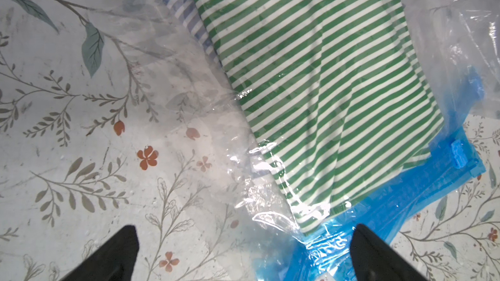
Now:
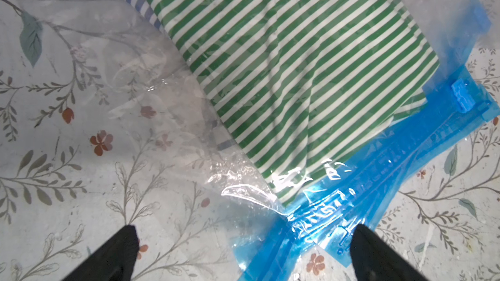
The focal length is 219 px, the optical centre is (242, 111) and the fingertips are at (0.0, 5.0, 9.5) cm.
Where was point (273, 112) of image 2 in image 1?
[308, 150]
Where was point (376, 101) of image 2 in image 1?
[392, 151]
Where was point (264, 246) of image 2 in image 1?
[283, 269]
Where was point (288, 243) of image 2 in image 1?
[305, 269]
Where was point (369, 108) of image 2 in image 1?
[385, 156]
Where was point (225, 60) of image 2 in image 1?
[273, 98]
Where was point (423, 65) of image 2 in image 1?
[432, 124]
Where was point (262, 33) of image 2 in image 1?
[307, 79]
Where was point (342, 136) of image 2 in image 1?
[362, 179]
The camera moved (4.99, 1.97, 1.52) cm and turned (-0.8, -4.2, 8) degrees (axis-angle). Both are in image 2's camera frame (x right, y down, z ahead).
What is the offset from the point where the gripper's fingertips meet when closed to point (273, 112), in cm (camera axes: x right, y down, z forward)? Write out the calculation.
Match in image 1: (308, 150)
Lens distortion: small
Corrected for the turn = (308, 150) rotated by (0.8, 4.2, -8) degrees = (330, 137)
Parallax in x = 330 − 273 = 57 px
Pixels from centre = 330 − 242 = 88 px
Depth = (focal length × move right − pixels from centre × move ahead) / parallax = (219 × 4.99 − 88 × 1.52) / 57 = (1092.81 − 133.76) / 57 = 959.05 / 57 = 16.8 cm
Right of the camera = (x − centre x) × depth / focal length = (273 − 242) × 16.8 / 219 = 2.4 cm
Down from the camera = (y − centre y) × depth / focal length = (112 − 111) × 16.8 / 219 = 0.1 cm
Offset = (right, down, depth) − fingertips = (2.4, 0.1, 16.8) − (0.0, 5.0, 9.5) = (2.4, -4.9, 7.3) cm
Between the fingers? no
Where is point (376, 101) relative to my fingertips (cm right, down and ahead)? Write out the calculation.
Match in image 1: (392, 151)
Lens distortion: small
Corrected for the turn = (392, 151) rotated by (0.8, 4.2, -8) degrees = (421, 126)
Parallax in x = 421 − 376 = 45 px
Pixels from centre = 421 − 242 = 179 px
Depth = (focal length × move right − pixels from centre × move ahead) / parallax = (219 × 4.99 − 179 × 1.52) / 45 = (1092.81 − 272.08) / 45 = 820.73 / 45 = 18.2 cm
Right of the camera = (x − centre x) × depth / focal length = (376 − 242) × 18.2 / 219 = 11.1 cm
Down from the camera = (y − centre y) × depth / focal length = (101 − 111) × 18.2 / 219 = -0.8 cm
Offset = (right, down, depth) − fingertips = (11.1, -0.8, 18.2) − (0.0, 5.0, 9.5) = (11.1, -5.8, 8.7) cm
Between the fingers? no
